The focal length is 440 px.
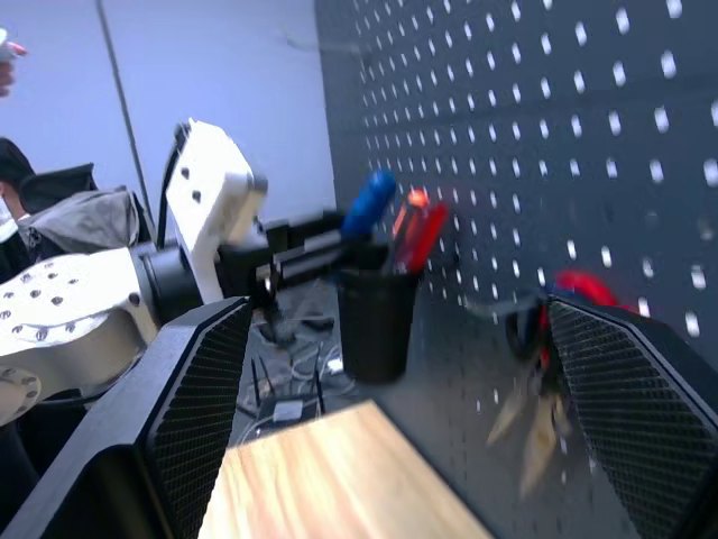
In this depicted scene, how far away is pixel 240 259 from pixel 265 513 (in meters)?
0.35

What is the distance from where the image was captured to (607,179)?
206 millimetres

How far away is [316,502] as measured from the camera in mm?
472

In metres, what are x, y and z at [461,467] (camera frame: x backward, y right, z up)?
(-0.436, 0.106, -0.196)

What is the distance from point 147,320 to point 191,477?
17.9 cm

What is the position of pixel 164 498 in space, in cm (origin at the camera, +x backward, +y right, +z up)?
(-6.2, -2.7, -3.3)

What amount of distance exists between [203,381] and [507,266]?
0.781ft

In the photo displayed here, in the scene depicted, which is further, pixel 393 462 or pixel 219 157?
pixel 393 462

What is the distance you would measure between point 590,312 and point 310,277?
209 mm

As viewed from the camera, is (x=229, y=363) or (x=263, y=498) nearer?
(x=229, y=363)

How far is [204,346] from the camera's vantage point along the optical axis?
7.7 cm

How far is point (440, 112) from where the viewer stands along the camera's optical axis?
319 millimetres

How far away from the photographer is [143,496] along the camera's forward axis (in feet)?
0.20

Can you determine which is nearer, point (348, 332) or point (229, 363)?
point (229, 363)

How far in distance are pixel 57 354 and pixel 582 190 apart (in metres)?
0.27

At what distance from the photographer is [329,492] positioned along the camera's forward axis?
483mm

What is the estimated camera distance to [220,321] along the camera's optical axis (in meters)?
0.08

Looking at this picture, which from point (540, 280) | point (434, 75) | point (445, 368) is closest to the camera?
point (540, 280)

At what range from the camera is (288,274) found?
0.27m

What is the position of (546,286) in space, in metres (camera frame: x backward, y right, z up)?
(-0.251, 0.110, -0.009)

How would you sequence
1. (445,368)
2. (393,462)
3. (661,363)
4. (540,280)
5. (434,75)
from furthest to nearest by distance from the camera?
(393,462)
(445,368)
(434,75)
(540,280)
(661,363)

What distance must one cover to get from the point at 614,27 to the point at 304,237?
0.20 m

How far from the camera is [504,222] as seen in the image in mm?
273
